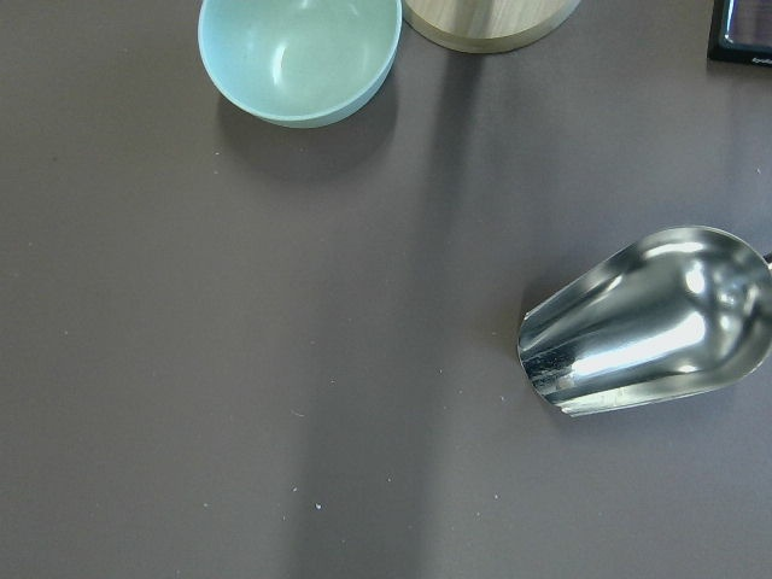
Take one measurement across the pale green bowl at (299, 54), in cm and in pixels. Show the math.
Actual span ≈ 12.5 cm
Edges: (203, 63), (392, 63)
Span in pixels = 392 - 203 = 189 px
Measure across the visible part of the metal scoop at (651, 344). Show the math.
Actual span ≈ 9.7 cm
Edges: (632, 245), (663, 400)
Span in pixels = √((663 - 632)² + (400 - 245)²) = 158 px
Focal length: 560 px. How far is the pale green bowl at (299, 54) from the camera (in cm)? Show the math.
Depth = focal length × actual span / span in pixels = 560 × 12.5 / 189 = 37.0 cm
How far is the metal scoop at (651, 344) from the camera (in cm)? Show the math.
Depth = focal length × actual span / span in pixels = 560 × 9.7 / 158 = 34.4 cm
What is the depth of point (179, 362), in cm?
39.9
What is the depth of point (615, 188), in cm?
37.9
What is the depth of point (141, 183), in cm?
42.1
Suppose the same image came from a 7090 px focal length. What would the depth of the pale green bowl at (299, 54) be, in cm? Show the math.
Depth = focal length × actual span / span in pixels = 7090 × 12.5 / 189 = 468.9 cm
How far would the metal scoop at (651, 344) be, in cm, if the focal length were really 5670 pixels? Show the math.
Depth = focal length × actual span / span in pixels = 5670 × 9.7 / 158 = 348.1 cm
